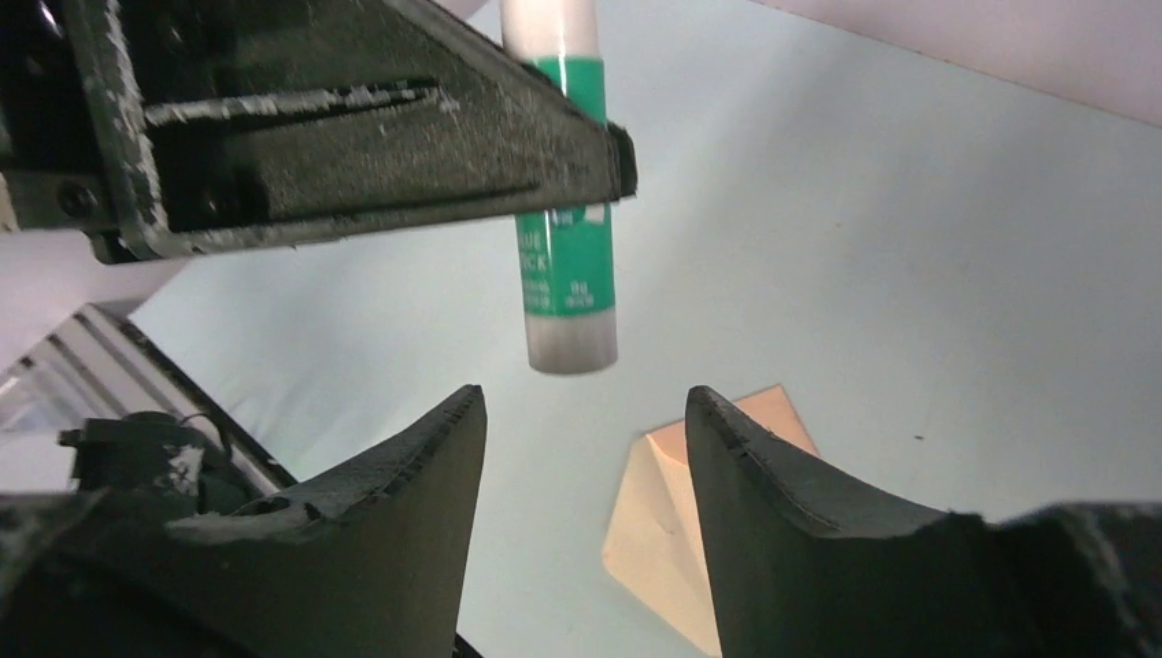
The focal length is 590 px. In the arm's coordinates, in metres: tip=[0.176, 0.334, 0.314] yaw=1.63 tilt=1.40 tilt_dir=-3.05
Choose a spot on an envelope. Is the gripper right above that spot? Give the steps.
Envelope: at (651, 554)
Spot straight below the gripper: (583, 399)
Gap right in the picture ≈ -0.007 m (as if seen from straight overhead; perspective puts the point's pixel right of the landing spot)
Gap up in the picture ≈ 0.007 m (as if seen from straight overhead; perspective puts the point's pixel below the landing spot)
Picture right, in the arm's axes = (cos(yaw), sin(yaw)) = (cos(1.63), sin(1.63)) = (-0.059, 0.998)
Picture up, in the arm's axes = (-sin(yaw), cos(yaw)) = (-0.998, -0.059)
Move = gap right × picture right + gap up × picture up = -0.007 × (-0.059, 0.998) + 0.007 × (-0.998, -0.059) = (-0.007, -0.007) m
Goal = tip + move = (0.176, 0.334) + (-0.007, -0.007) = (0.169, 0.327) m
Length of the move = √((-0.007)² + (-0.007)²) = 0.010 m
Lined up (within 0.02 m)? 0.010 < 0.02, so yes
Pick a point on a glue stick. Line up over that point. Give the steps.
Glue stick: at (558, 328)
Spot straight below the gripper: (583, 399)
Gap right in the picture ≈ 0.002 m
Gap up in the picture ≈ -0.001 m
Picture right, in the arm's axes = (cos(yaw), sin(yaw)) = (cos(1.63), sin(1.63)) = (-0.059, 0.998)
Picture up, in the arm's axes = (-sin(yaw), cos(yaw)) = (-0.998, -0.059)
Move = gap right × picture right + gap up × picture up = 0.002 × (-0.059, 0.998) + (-0.001) × (-0.998, -0.059) = (0.001, 0.002) m
Goal = tip + move = (0.176, 0.334) + (0.001, 0.002) = (0.177, 0.336) m
Length of the move = √(0.001² + 0.002²) = 0.002 m
Already lined up (within 0.02 m)? 0.002 < 0.02, so yes
